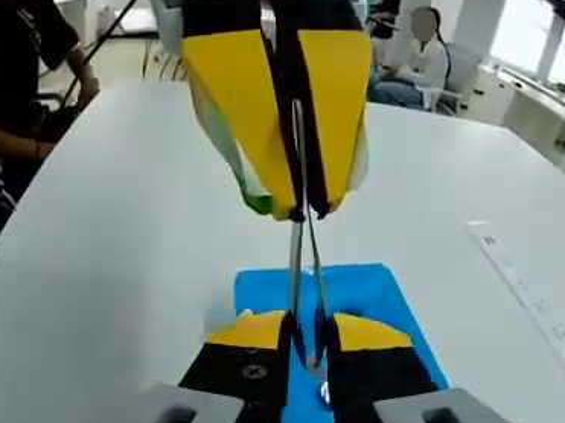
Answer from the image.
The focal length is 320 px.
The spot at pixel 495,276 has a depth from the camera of 33.0 centimetres.
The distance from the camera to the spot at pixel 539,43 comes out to 336.9 centimetres.
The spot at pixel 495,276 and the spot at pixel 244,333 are 36.3 centimetres apart.
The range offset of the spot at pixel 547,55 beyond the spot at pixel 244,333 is 339.8 centimetres.
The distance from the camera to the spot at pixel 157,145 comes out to 42.7 centimetres.
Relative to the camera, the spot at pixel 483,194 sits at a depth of 48.5 centimetres.
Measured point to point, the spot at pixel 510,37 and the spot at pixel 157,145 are 514.7 centimetres apart.
